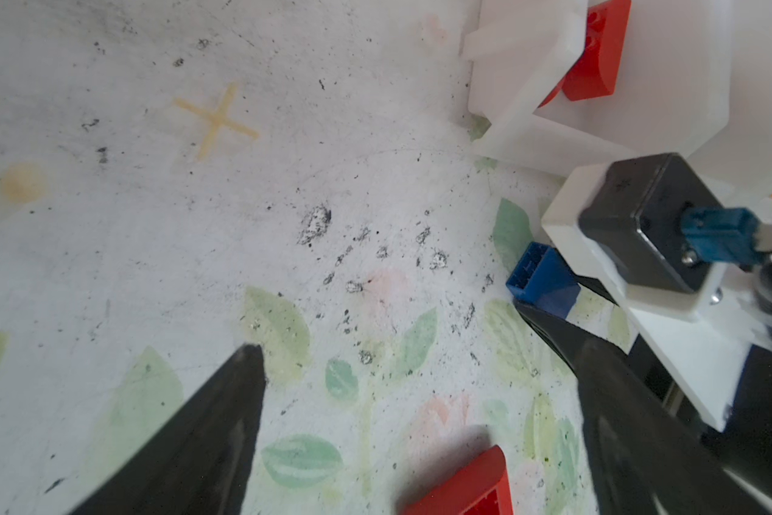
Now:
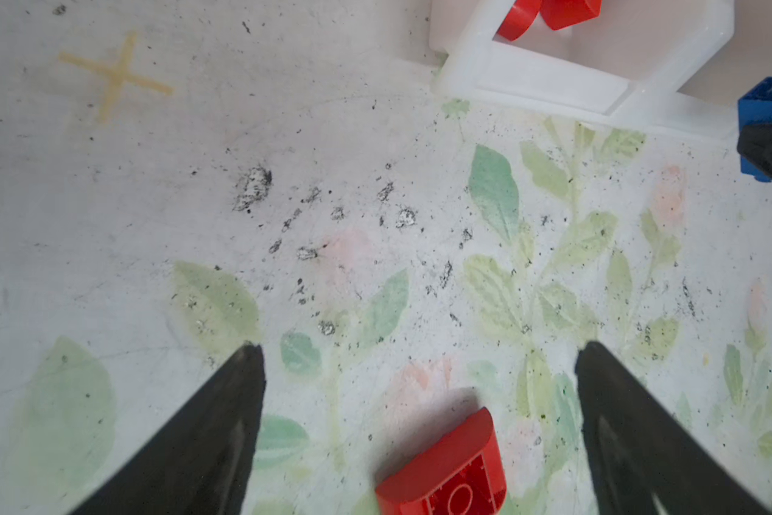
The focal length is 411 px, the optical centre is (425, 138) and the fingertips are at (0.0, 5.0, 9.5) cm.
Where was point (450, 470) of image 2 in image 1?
[465, 504]
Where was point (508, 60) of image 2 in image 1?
[537, 129]
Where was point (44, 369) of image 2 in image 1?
[130, 376]
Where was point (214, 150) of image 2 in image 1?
[287, 189]
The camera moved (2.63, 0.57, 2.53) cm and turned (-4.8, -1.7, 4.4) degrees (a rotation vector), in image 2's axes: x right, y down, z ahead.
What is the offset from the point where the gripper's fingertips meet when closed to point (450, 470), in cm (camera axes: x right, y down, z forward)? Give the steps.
In image 1: (465, 504)
Lens distortion: small
Corrected for the turn = (465, 504) rotated by (4.8, 1.7, -4.4) degrees = (499, 444)
Disparity in x = 499 − 450 = 49 px
Pixels from centre = 499 − 425 = 74 px
Depth = (focal length × move right − pixels from centre × move ahead) ÷ disparity = (411 × 2.63 − 74 × 2.53) ÷ 49 = (1080.93 − 187.22) ÷ 49 = 893.71 ÷ 49 = 18.2 cm
Right of the camera ≈ 1.1 cm
Down from the camera ≈ 13.8 cm
From the fingertips = (right, down, depth) − fingertips = (1.1, 13.8, 18.2) − (0.0, 5.0, 9.5) = (1.1, 8.8, 8.7) cm
Would the fingertips close on that exact spot? no
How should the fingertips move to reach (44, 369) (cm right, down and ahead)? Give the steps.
In image 1: (130, 376)
Lens distortion: small
Corrected for the turn = (130, 376) rotated by (4.8, 1.7, -4.4) degrees = (177, 348)
Disparity in x = 177 − 44 = 133 px
Pixels from centre = 177 − 425 = -248 px
Depth = (focal length × move right − pixels from centre × move ahead) ÷ disparity = (411 × 2.63 − (-248) × 2.53) ÷ 133 = (1080.93 − (-627.44)) ÷ 133 = 1708.37 ÷ 133 = 12.8 cm
Right of the camera ≈ -11.9 cm
Down from the camera ≈ 6.7 cm
From the fingertips = (right, down, depth) − fingertips = (-11.9, 6.7, 12.8) − (0.0, 5.0, 9.5) = (-11.9, 1.7, 3.3) cm
Would the fingertips close on that exact spot? no
